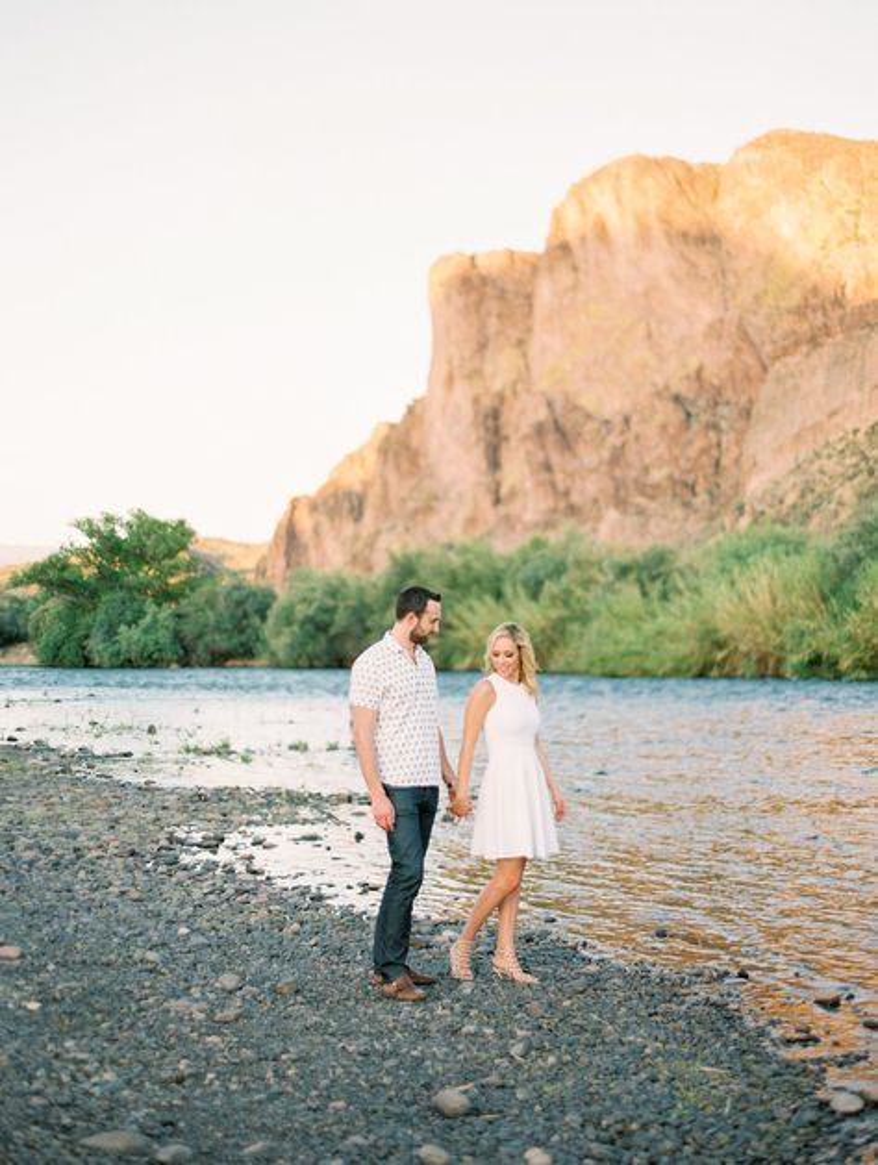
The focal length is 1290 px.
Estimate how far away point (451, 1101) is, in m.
5.129
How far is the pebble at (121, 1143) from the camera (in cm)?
453.9
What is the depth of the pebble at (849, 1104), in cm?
529.3
